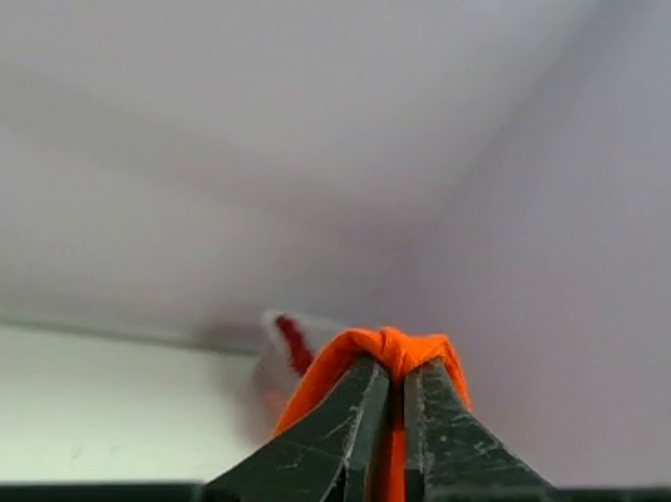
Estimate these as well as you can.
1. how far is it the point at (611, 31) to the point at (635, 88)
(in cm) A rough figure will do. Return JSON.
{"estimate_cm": 10}
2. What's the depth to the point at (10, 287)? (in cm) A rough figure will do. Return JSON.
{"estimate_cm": 89}
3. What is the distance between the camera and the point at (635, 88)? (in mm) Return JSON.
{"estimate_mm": 980}
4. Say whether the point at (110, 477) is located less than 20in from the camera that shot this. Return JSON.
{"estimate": false}
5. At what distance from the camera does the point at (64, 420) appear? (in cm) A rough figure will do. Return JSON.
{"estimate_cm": 80}
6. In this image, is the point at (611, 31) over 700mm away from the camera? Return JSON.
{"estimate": true}
